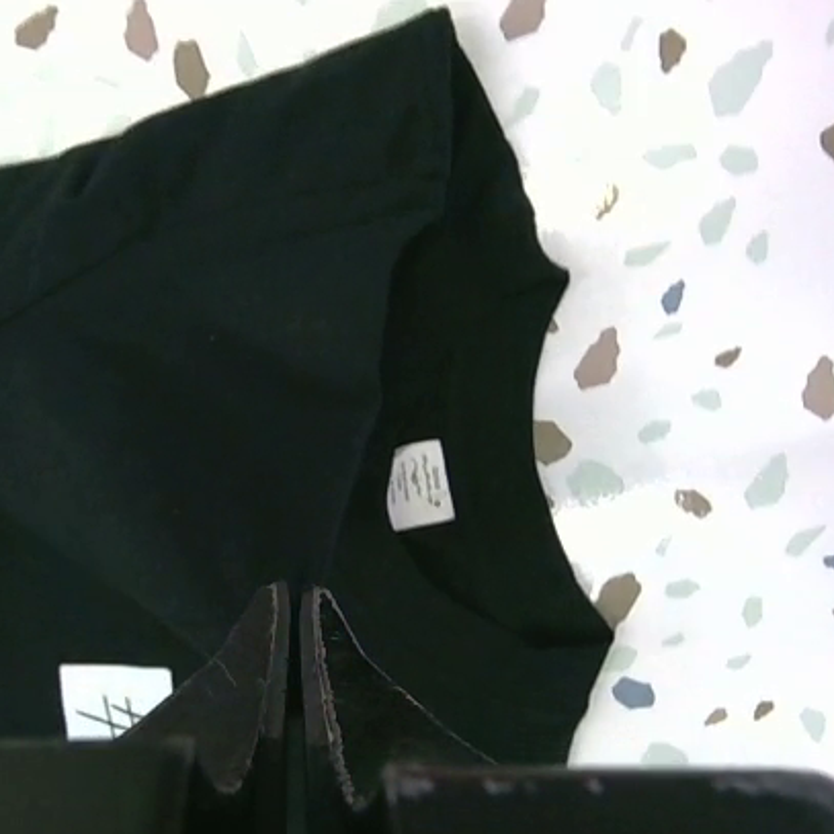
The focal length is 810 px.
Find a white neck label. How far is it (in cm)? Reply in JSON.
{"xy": [421, 486], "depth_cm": 30.1}
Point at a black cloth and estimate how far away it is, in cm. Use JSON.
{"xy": [146, 349], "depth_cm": 30.3}
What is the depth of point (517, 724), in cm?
30.8
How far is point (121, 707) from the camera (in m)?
0.340
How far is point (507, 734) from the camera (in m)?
0.309
